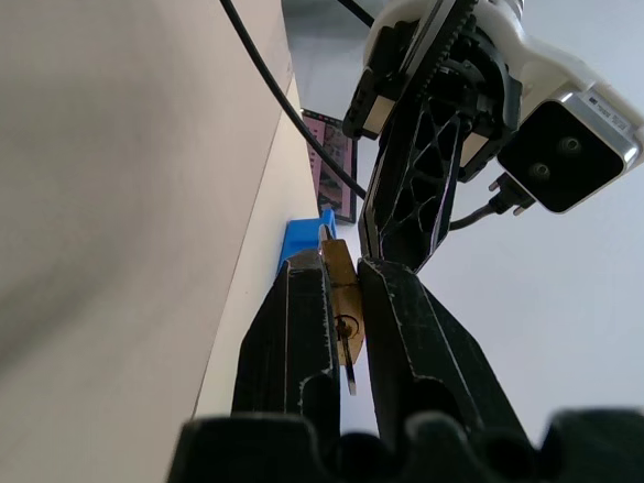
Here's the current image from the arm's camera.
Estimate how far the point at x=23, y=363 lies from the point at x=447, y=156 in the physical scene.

about 17.7 centimetres

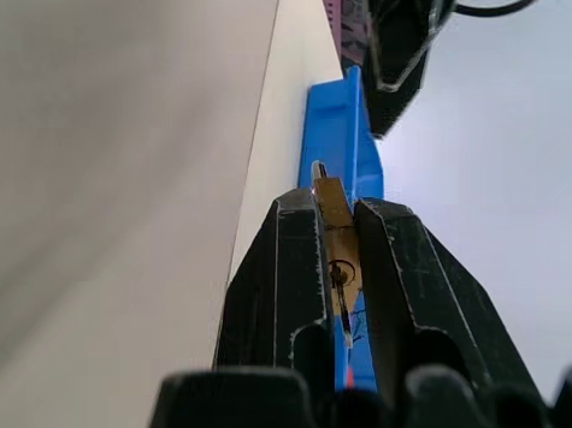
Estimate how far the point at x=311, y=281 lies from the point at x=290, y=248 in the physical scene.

about 0.9 centimetres

